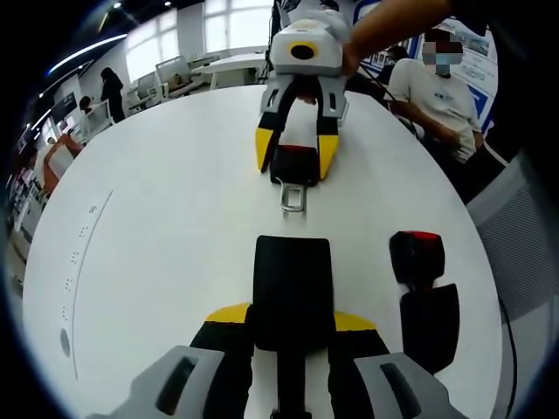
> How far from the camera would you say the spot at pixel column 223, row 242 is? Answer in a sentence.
The depth at the spot at pixel column 223, row 242 is 15.3 cm.
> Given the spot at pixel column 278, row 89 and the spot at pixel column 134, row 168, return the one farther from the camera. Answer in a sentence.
In terms of distance to the camera, between the spot at pixel column 278, row 89 and the spot at pixel column 134, row 168 the larger belongs to the spot at pixel column 134, row 168.
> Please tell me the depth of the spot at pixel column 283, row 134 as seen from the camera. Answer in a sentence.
The spot at pixel column 283, row 134 lies at roughly 25.4 cm from the camera.
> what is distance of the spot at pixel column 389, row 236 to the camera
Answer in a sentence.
By my estimate, the spot at pixel column 389, row 236 is 16.2 cm from the camera.
